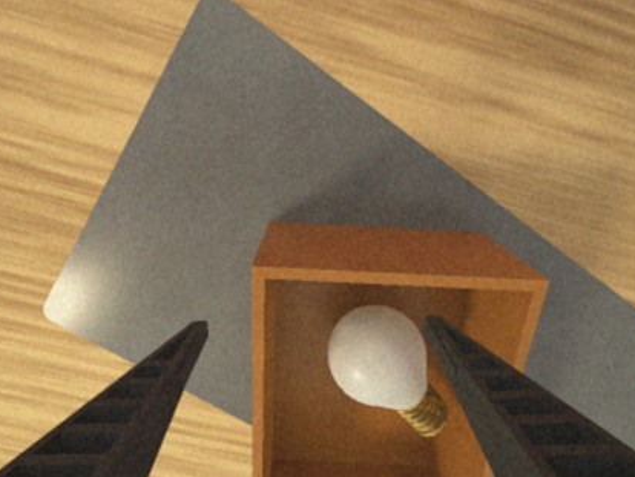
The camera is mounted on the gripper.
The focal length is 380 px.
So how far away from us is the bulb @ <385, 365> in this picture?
18.7 cm
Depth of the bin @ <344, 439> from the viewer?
27.0 cm
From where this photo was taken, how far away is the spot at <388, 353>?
18.8 cm
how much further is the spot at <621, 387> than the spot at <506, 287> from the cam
9.9 cm
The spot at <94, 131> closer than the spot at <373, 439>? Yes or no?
yes
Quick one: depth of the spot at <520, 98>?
20.1 cm
